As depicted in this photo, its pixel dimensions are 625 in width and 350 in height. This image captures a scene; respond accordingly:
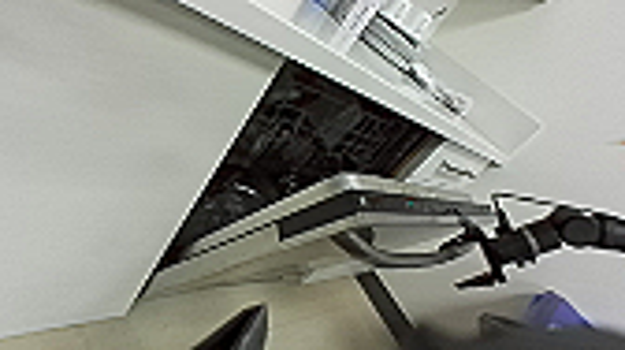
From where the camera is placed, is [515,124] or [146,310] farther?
[515,124]

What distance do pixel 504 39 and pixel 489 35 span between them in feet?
0.190

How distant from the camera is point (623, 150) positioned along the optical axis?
3.606ft

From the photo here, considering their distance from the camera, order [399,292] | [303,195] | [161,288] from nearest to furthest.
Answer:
[303,195] < [161,288] < [399,292]

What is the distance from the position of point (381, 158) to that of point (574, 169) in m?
0.725

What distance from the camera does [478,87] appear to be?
1342mm

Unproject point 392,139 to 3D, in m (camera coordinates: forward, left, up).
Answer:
(0.936, -0.222, 0.098)

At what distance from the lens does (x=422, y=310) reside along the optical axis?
4.675 feet

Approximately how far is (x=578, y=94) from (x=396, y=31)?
27.02 inches

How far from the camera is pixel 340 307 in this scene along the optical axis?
1424mm

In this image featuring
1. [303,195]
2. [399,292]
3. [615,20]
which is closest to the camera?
[303,195]

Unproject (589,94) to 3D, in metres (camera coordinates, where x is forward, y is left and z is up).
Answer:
(1.149, -0.944, 0.273)

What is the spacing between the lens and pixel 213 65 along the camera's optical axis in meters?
0.373

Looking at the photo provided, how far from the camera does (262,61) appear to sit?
0.445 meters

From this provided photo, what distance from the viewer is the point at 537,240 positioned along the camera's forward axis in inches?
25.51

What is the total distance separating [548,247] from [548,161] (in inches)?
27.69

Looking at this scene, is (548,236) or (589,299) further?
(589,299)

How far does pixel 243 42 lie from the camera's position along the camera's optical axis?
0.428 metres

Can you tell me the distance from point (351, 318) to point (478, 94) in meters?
1.046

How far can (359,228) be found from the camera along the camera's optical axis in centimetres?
46.2

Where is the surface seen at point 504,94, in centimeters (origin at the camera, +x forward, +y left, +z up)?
(129.1, -73.3, 30.6)

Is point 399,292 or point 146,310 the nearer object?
point 146,310

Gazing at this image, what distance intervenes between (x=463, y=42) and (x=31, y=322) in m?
1.607
